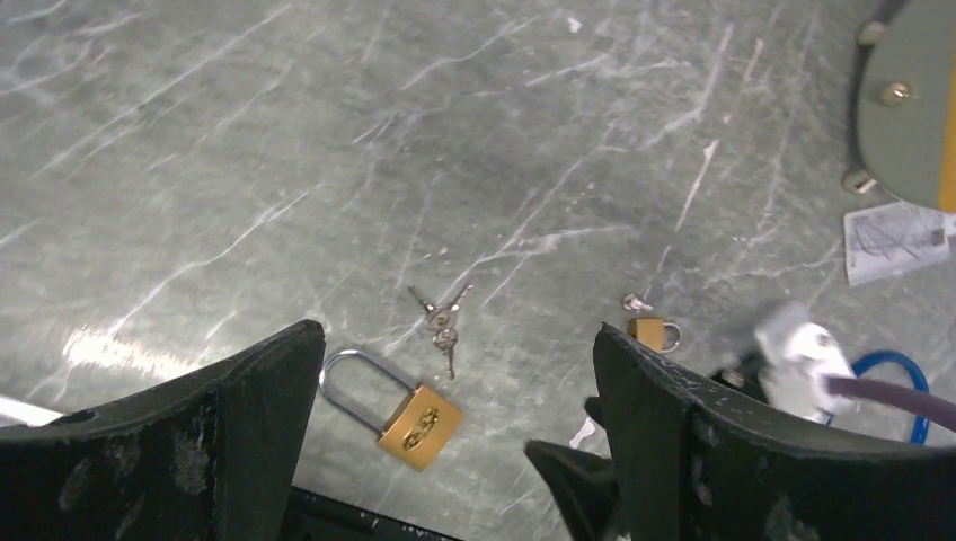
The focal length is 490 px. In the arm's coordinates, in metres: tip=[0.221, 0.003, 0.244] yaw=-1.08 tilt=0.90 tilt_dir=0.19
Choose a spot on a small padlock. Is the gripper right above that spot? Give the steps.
Small padlock: at (416, 433)
Spot straight below the gripper: (361, 283)
Offset right in the picture ≈ 0.040 m
Offset up in the picture ≈ -0.117 m
Picture right, in the arm's axes = (cos(yaw), sin(yaw)) = (cos(-1.08), sin(-1.08)) = (0.471, -0.882)
Picture up, in the arm's axes = (-sin(yaw), cos(yaw)) = (0.882, 0.471)
Move = offset right * picture right + offset up * picture up = 0.040 * (0.471, -0.882) + (-0.117) * (0.882, 0.471) = (-0.084, -0.090) m
Target = tip + move = (0.221, 0.003) + (-0.084, -0.090) = (0.137, -0.087) m
Distance to move = sqrt((-0.084)^2 + (-0.090)^2) = 0.123 m
Lined up (within 0.02 m)? 0.123 >= 0.02, so no
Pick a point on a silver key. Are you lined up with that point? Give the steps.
Silver key: at (440, 312)
Spot straight below the gripper: (361, 283)
Offset right in the picture ≈ 0.062 m
Offset up in the picture ≈ -0.024 m
Picture right, in the arm's axes = (cos(yaw), sin(yaw)) = (cos(-1.08), sin(-1.08)) = (0.471, -0.882)
Picture up, in the arm's axes = (-sin(yaw), cos(yaw)) = (0.882, 0.471)
Move = offset right * picture right + offset up * picture up = 0.062 * (0.471, -0.882) + (-0.024) * (0.882, 0.471) = (0.008, -0.066) m
Target = tip + move = (0.221, 0.003) + (0.008, -0.066) = (0.229, -0.063) m
Distance to move = sqrt(0.008^2 + (-0.066)^2) = 0.066 m
Lined up (within 0.02 m)? 0.066 >= 0.02, so no
